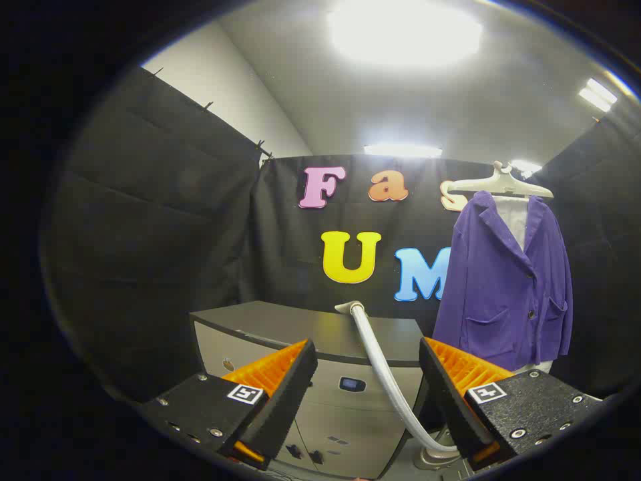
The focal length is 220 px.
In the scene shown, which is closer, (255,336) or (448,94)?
(255,336)

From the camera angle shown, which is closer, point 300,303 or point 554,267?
point 554,267

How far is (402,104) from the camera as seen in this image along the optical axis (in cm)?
180.1

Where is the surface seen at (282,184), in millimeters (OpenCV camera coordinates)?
(-239, -381, 1258)

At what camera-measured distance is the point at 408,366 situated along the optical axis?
261 mm

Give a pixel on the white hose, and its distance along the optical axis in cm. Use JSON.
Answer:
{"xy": [382, 365], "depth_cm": 26.1}

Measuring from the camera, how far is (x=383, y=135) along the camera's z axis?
2.48m

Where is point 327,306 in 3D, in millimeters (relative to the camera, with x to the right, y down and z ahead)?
(25, 374, 1037)

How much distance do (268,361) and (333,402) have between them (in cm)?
29.3

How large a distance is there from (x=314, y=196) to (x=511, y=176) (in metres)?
0.99

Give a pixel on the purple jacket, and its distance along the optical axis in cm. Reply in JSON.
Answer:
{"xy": [508, 288], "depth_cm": 37.0}

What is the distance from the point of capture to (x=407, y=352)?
0.995ft

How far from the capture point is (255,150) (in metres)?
1.24

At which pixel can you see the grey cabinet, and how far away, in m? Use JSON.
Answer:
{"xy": [254, 327], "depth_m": 0.407}

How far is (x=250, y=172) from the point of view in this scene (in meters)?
1.21

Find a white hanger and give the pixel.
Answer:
(501, 183)

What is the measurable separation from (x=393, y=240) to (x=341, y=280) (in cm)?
35.7

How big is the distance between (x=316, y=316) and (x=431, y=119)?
265.8cm

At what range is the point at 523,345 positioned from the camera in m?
0.29

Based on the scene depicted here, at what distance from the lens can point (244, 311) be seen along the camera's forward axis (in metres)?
0.54

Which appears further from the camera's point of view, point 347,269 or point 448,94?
point 448,94
